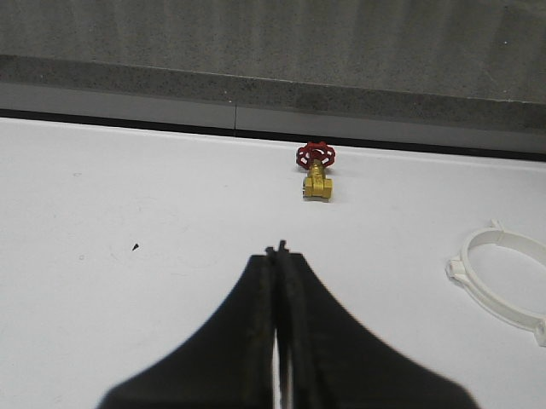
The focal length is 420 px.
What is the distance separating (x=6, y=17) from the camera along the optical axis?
579 mm

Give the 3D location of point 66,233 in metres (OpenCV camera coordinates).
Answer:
(-0.219, 0.050, 0.445)

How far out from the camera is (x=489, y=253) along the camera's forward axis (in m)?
0.471

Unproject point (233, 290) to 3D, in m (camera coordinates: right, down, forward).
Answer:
(-0.010, 0.025, 0.100)

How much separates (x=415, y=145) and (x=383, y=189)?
12.3 cm

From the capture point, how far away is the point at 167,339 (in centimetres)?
35.8

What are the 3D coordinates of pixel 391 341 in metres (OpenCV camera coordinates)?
(0.104, 0.138, 0.374)

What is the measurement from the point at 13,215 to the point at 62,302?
0.470 ft

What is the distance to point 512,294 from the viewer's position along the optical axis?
42.6 centimetres

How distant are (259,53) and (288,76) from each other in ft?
0.238

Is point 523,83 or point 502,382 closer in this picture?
point 502,382

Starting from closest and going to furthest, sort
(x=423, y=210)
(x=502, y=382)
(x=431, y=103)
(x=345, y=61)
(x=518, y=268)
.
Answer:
(x=502, y=382)
(x=518, y=268)
(x=423, y=210)
(x=431, y=103)
(x=345, y=61)

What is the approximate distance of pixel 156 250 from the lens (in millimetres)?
436

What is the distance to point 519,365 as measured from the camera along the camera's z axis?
14.36 inches

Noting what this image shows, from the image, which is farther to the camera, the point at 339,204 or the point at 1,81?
the point at 1,81

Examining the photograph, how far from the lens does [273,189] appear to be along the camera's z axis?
53.2cm

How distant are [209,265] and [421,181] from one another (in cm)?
31.4

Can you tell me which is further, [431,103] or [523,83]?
[523,83]

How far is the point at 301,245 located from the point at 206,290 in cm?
11.7

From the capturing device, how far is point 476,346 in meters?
0.377

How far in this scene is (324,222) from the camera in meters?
0.491

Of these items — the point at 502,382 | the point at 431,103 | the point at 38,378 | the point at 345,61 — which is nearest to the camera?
the point at 38,378

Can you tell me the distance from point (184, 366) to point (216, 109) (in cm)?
55.4
